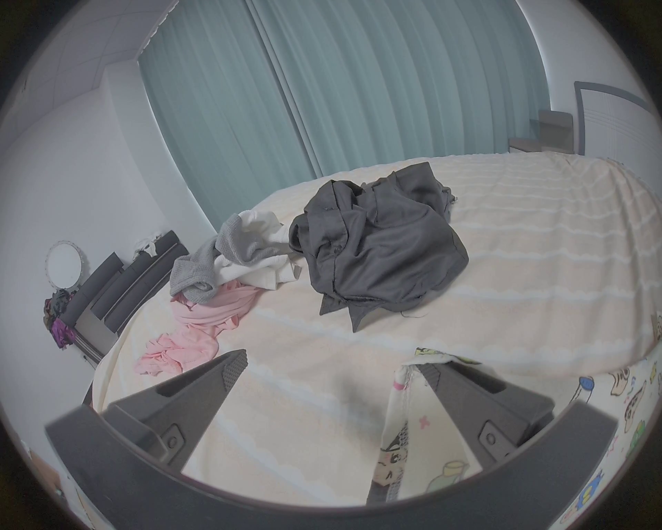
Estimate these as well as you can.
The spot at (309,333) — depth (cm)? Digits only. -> 21.3
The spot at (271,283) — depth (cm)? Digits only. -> 29.9
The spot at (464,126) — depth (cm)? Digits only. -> 74.6
